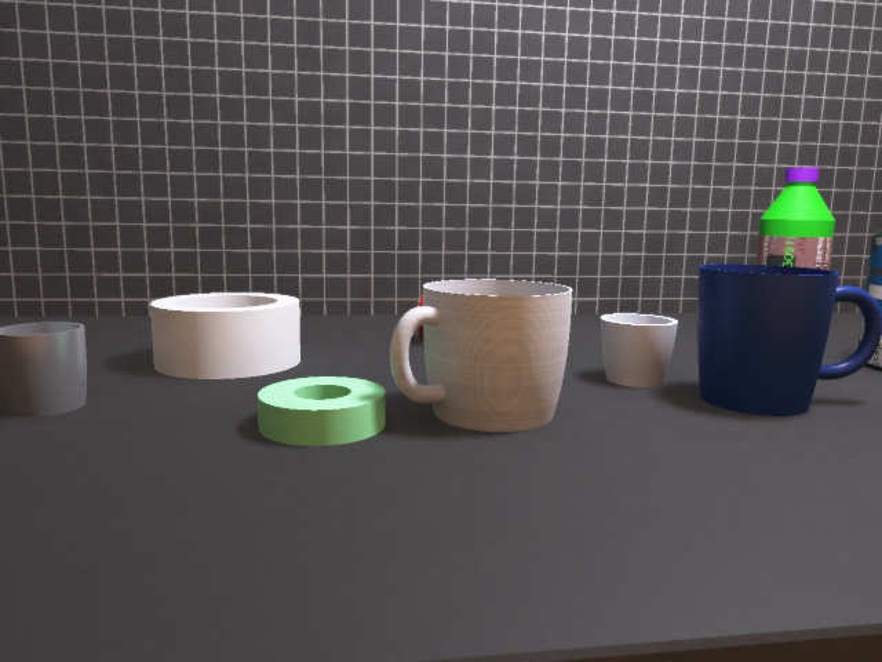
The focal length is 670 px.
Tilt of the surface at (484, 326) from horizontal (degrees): 89°
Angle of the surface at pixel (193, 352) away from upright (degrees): 0°
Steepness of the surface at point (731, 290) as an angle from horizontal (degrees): 88°
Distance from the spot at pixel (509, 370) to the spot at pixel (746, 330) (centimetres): 15cm
